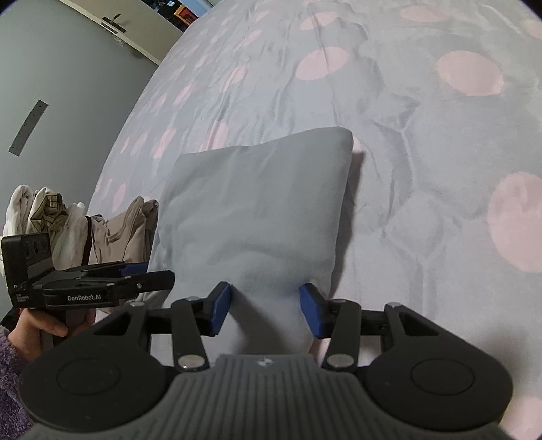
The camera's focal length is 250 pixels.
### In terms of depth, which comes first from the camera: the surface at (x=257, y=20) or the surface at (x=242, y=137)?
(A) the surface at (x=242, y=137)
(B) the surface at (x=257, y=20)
A

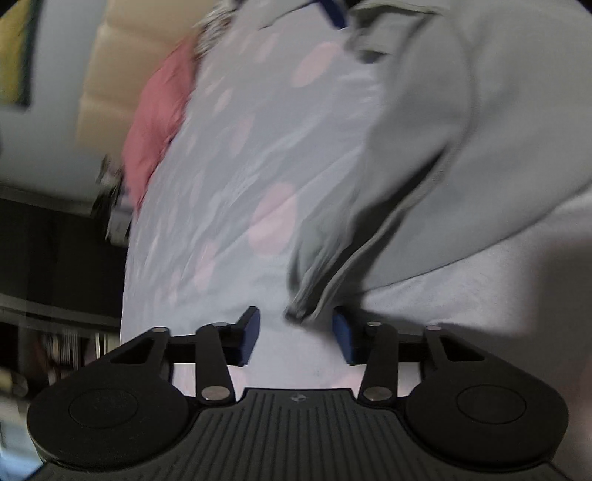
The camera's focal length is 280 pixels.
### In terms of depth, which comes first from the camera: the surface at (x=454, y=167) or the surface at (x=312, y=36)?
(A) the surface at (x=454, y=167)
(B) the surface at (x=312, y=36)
A

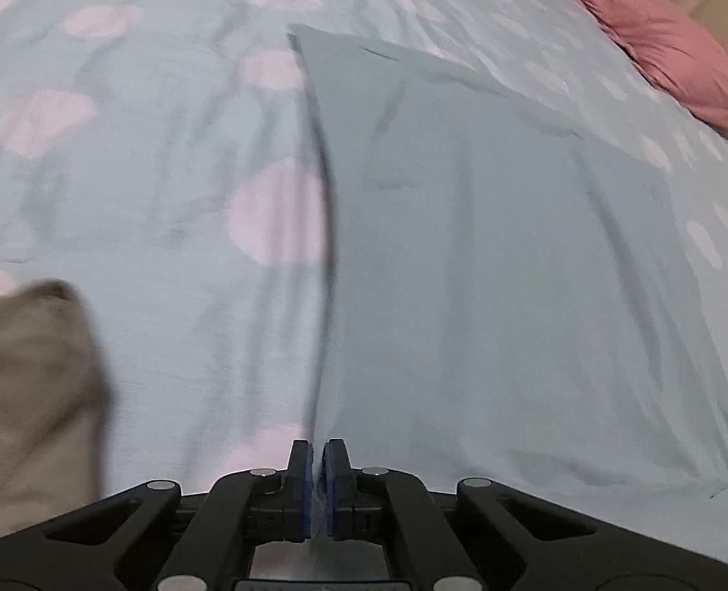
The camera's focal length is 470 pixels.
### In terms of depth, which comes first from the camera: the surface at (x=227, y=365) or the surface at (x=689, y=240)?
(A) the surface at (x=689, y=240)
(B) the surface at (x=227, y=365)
B

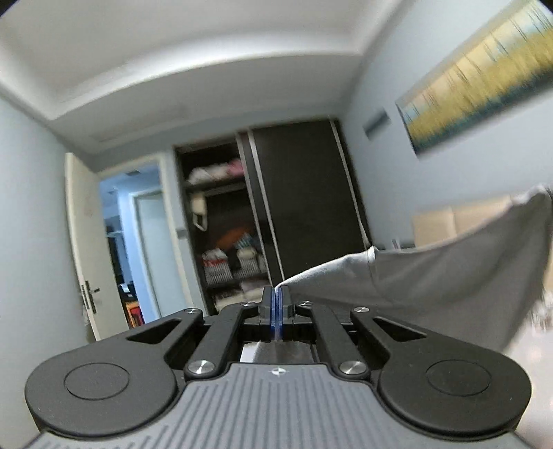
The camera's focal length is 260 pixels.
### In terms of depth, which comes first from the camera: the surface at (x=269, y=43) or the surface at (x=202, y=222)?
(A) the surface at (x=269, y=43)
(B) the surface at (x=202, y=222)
A

